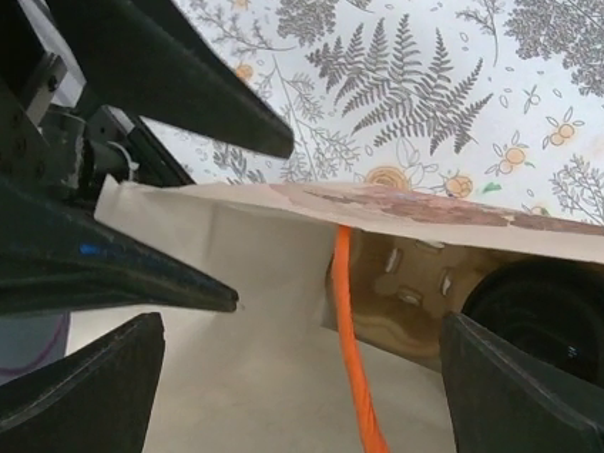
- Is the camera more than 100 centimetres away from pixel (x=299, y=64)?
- No.
